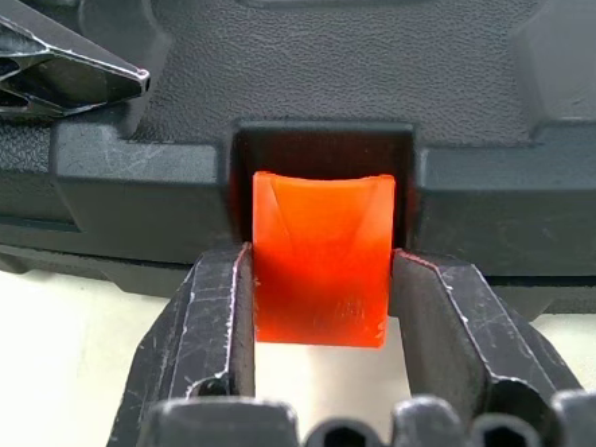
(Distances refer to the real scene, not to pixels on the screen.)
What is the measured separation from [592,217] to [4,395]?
6.03 inches

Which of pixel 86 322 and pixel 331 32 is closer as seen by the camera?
pixel 331 32

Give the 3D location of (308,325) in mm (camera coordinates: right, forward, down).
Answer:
(2, 114, 22)

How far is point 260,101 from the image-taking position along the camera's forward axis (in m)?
0.114

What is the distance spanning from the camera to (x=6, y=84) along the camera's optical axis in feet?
0.343

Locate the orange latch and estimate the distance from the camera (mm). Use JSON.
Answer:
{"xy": [319, 256], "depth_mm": 109}

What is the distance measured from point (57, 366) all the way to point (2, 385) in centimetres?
1.6

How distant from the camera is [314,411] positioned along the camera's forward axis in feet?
0.444

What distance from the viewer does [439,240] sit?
111 millimetres

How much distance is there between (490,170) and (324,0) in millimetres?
65

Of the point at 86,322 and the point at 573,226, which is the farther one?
the point at 86,322

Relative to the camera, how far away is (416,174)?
4.03 inches

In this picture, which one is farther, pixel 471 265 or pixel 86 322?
pixel 86 322

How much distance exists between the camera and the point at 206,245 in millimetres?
120

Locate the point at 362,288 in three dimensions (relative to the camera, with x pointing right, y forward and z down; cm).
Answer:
(1.3, 11.0, 1.4)

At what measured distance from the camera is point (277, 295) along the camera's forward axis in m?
0.113

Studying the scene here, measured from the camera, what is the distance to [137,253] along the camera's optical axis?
12.8cm

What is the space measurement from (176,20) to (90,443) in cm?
11.2
